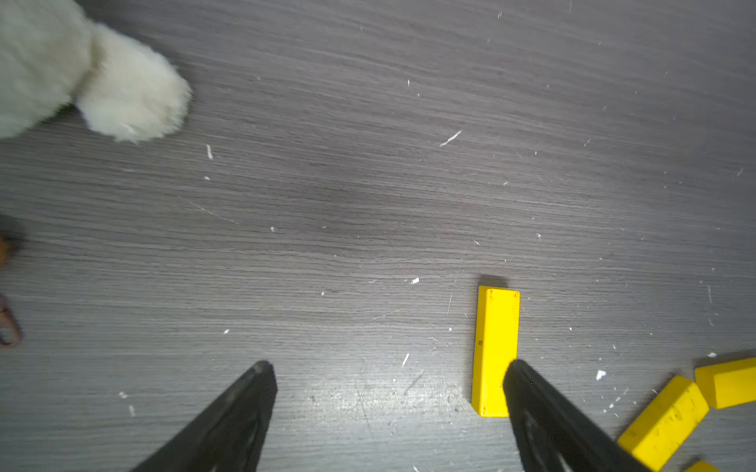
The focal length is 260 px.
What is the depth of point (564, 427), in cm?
6.0
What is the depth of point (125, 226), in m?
0.177
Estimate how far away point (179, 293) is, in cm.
18.0
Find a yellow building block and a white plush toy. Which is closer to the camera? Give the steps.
Yellow building block: at (497, 328), depth ≈ 20.4 cm
White plush toy: at (116, 82), depth ≈ 16.0 cm
Compare the depths: 16.0 < 20.4
Answer: white plush toy
